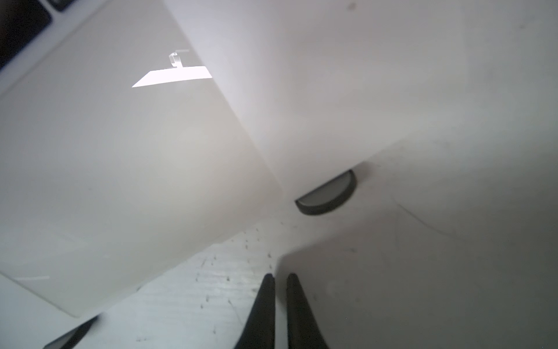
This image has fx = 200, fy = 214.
> Depth to point (241, 271), please. (in cm) A rough figure will do. Just the number.
11
> does the camera sit more than 12cm from point (137, 100)
no
> Checking: how far is point (299, 249) from my camera right now? (in cm) A rough figure will do. Just the number.
10
> Quick one: depth of point (269, 331)? (in cm) A rough figure will do. Just the number.
6
> For this image, is point (194, 178) less than 5cm away from the camera?
no
